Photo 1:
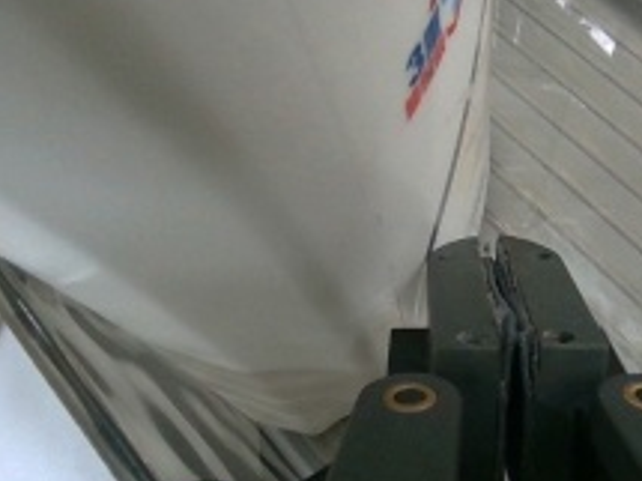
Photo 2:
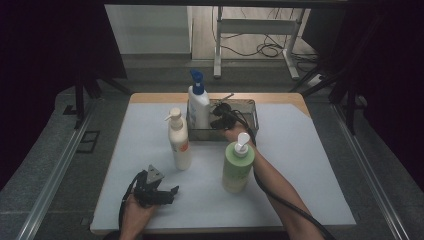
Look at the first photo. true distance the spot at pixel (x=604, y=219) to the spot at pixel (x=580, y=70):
43 mm
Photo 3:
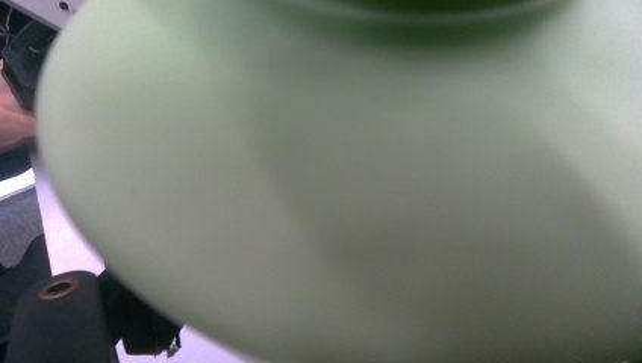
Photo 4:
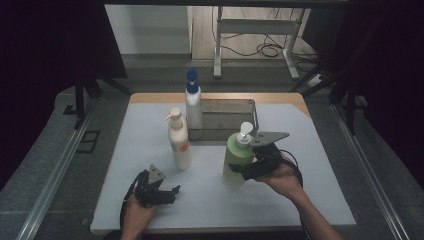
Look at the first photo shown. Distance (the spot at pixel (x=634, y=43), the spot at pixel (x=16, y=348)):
171 mm
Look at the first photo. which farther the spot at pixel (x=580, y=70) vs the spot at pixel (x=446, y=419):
the spot at pixel (x=580, y=70)
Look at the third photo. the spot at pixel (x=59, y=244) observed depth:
258 mm
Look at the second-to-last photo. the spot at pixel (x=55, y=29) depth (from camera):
209 mm
